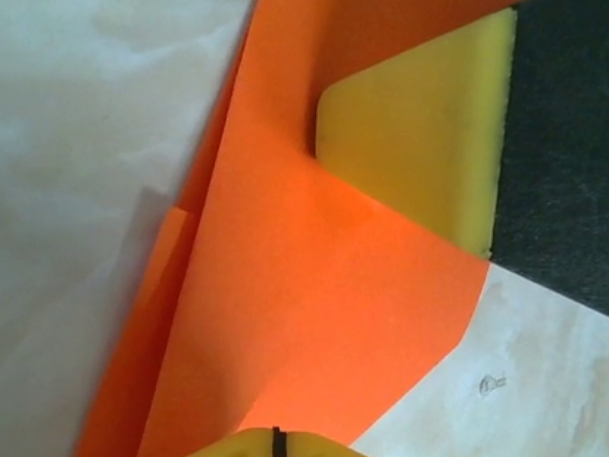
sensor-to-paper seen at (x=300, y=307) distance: 11.6 cm
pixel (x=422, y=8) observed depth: 12.9 cm
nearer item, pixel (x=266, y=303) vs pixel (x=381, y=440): pixel (x=266, y=303)
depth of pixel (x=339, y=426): 12.8 cm
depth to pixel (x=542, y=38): 8.0 cm
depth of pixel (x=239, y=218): 10.3 cm
